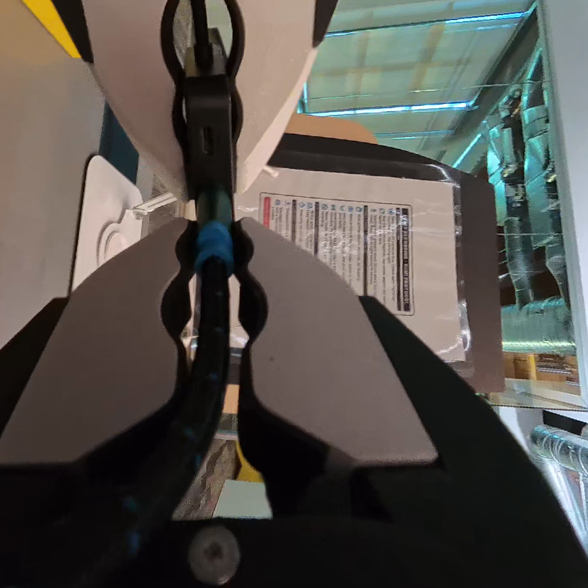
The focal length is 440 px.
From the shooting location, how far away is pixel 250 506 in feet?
14.899

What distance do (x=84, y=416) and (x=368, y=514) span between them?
1.75 inches

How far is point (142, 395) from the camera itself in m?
0.072

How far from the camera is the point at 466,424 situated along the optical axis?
77 mm

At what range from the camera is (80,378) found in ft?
0.240

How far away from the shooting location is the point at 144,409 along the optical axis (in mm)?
70

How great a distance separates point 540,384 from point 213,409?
156.40 inches

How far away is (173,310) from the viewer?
3.78 inches

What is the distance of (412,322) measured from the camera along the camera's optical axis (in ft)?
1.691

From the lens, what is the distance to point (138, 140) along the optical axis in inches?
5.15

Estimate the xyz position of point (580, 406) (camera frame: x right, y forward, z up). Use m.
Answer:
(1.533, 2.851, -0.595)

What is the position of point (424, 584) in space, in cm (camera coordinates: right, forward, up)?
(1.3, 5.5, -3.1)

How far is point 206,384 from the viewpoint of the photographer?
0.269 feet

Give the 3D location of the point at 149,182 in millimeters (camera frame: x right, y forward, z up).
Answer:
(-237, 656, 180)
